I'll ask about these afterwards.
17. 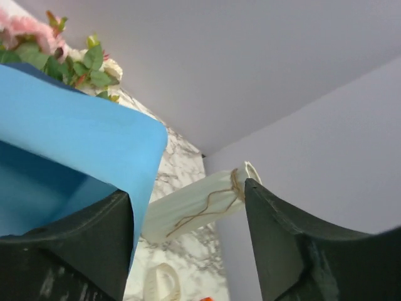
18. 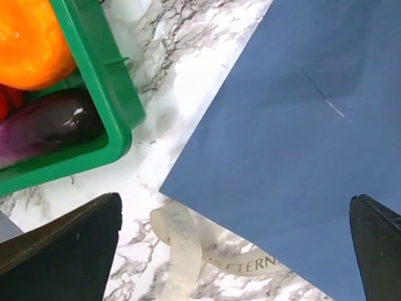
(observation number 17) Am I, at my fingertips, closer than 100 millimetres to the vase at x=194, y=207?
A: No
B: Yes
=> A: No
